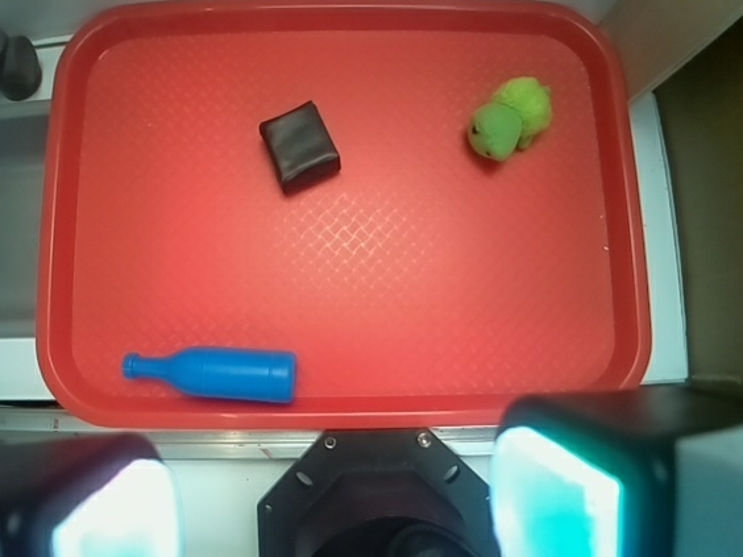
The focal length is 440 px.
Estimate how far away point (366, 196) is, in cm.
30.6
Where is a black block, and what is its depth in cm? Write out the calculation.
Location: (301, 145)
Endpoints: (283, 114), (315, 182)
Size in the image = √((315 − 283)² + (182 − 114)²) = 75 px
True size ≈ 4.9 cm
Depth = focal length × true size ÷ size in the image = 440 × 4.9 ÷ 75 = 28.7 cm
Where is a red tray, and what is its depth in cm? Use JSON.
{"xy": [336, 408], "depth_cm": 28.1}
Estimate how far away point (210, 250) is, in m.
0.30
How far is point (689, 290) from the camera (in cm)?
30.4
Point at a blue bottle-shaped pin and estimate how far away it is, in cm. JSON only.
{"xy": [215, 375], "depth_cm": 27.0}
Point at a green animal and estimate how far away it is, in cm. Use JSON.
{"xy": [509, 117], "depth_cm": 27.9}
